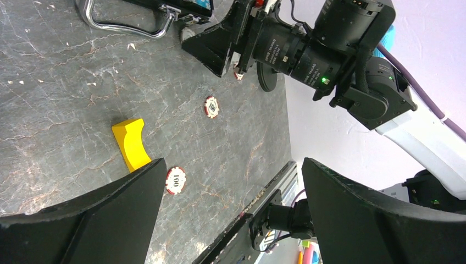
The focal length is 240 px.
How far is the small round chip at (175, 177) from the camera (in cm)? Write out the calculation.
True size ≈ 4.0 cm
Edges: (175, 166), (175, 194)
Apparent size = 194 - 166 = 28 px
Distance from the camera = focal length · true size / apparent size = 240 · 4.0 / 28 = 34.3 cm
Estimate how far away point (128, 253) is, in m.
0.10
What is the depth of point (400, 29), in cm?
65.3
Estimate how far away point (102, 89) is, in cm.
25.8
